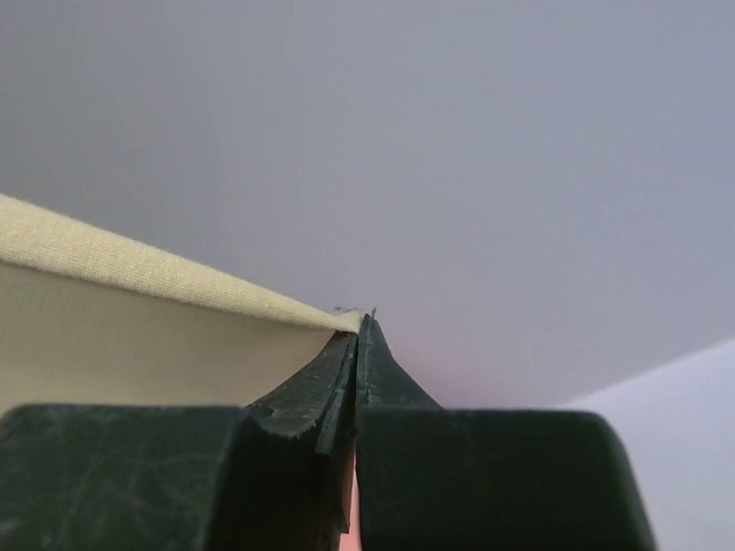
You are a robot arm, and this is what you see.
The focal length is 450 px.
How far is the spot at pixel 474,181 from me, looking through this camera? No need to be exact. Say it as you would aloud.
twenty-seven centimetres

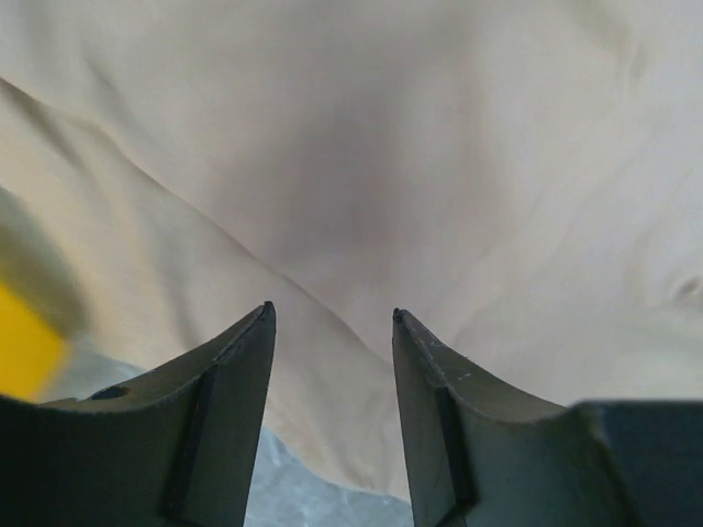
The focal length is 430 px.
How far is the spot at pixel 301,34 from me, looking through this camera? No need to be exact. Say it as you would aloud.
sixteen centimetres

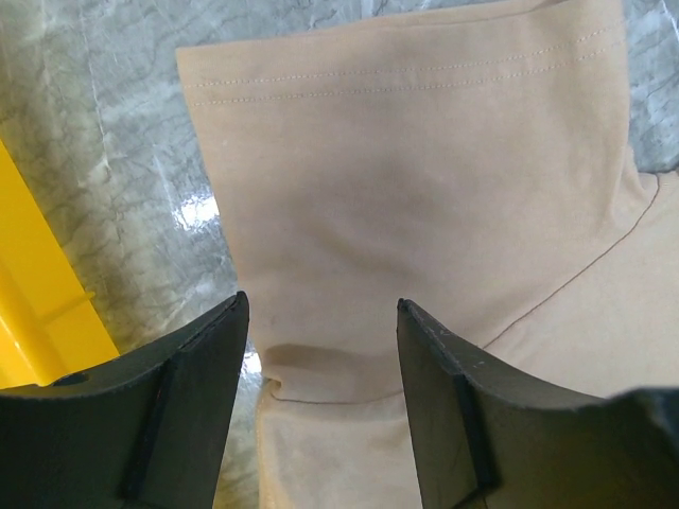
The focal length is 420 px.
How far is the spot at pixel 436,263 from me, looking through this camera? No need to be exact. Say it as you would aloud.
nineteen centimetres

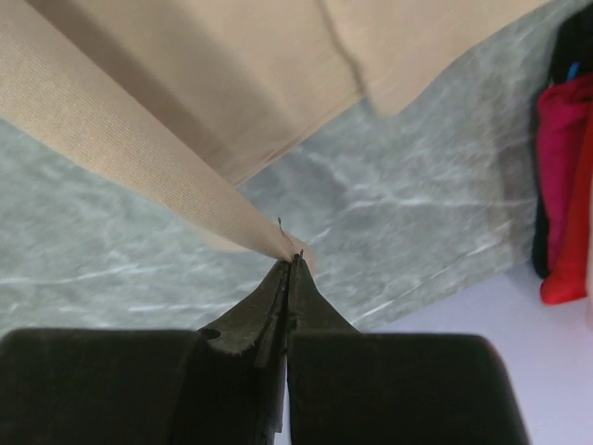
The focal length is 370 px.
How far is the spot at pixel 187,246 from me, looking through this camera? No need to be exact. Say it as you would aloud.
twenty-four centimetres

